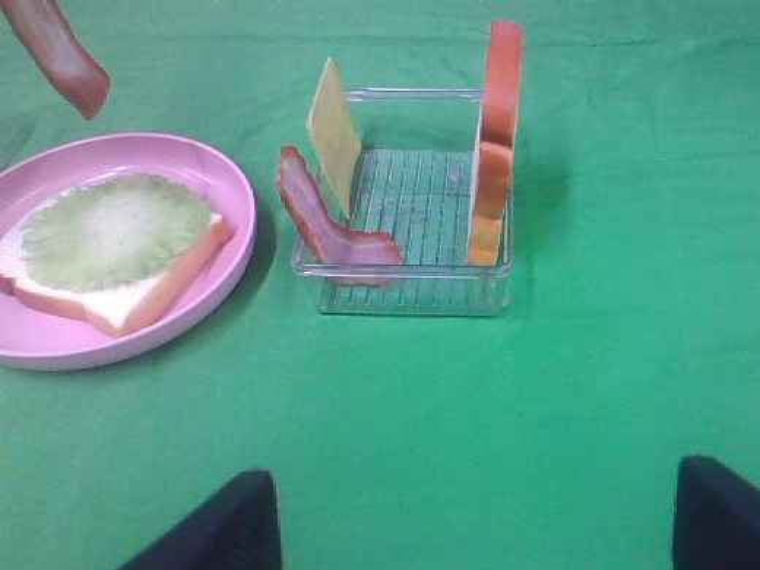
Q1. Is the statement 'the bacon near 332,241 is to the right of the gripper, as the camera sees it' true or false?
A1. false

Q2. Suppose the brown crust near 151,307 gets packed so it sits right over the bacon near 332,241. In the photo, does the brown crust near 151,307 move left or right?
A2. right

